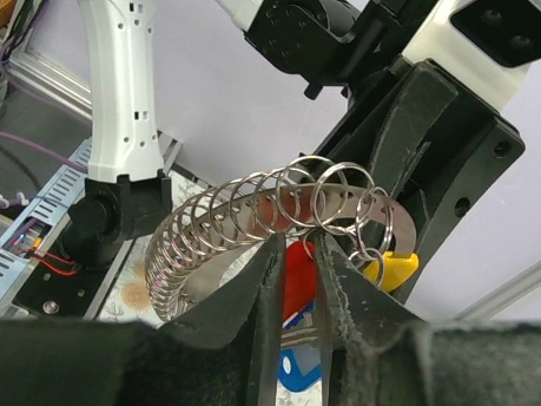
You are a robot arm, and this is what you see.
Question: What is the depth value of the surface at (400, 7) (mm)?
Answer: 267mm

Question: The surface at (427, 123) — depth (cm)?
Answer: 20.0cm

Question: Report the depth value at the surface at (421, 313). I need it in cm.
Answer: 103.5cm

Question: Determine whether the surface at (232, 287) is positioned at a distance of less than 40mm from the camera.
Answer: no

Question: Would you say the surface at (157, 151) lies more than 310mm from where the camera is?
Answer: yes

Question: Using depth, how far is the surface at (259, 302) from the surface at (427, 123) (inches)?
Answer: 5.6in

